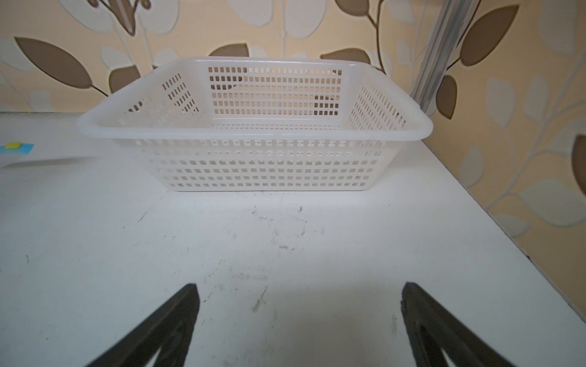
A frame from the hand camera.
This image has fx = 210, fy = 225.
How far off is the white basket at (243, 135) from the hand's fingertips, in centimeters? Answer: 13.9 cm
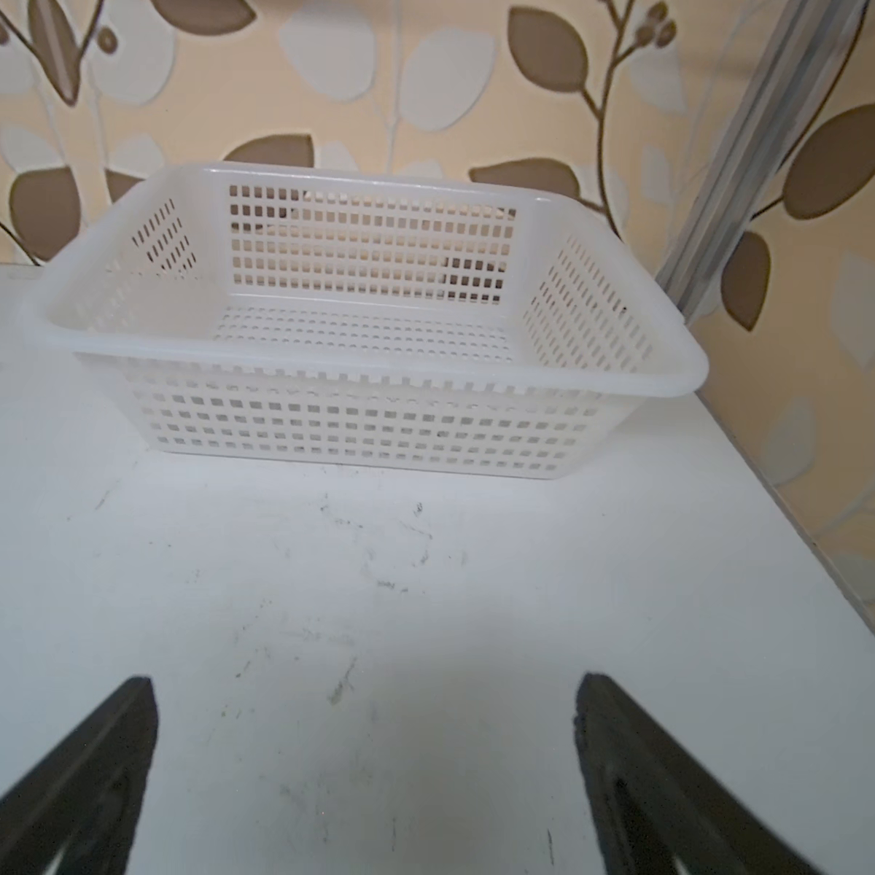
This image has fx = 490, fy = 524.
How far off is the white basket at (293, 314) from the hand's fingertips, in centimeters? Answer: 39.2 cm
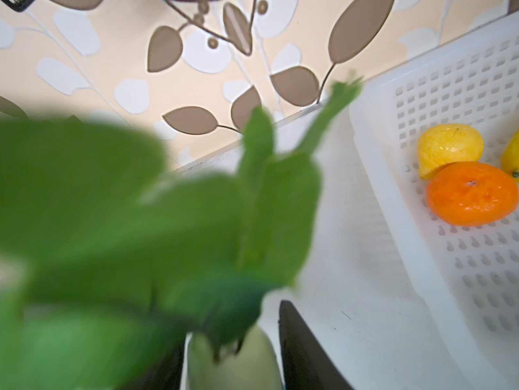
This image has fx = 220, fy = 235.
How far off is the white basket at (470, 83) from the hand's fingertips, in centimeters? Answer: 32.1 cm
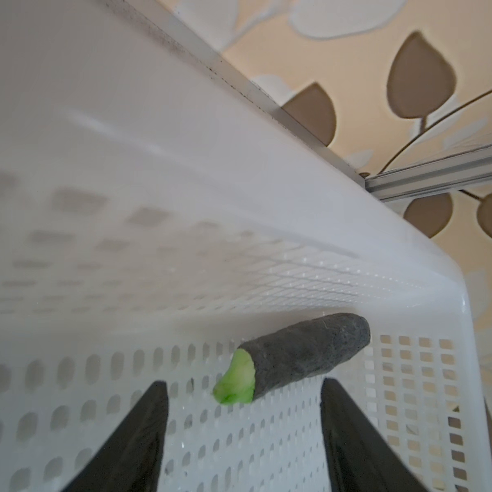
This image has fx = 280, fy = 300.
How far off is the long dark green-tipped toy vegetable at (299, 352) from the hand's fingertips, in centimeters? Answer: 8.3 cm
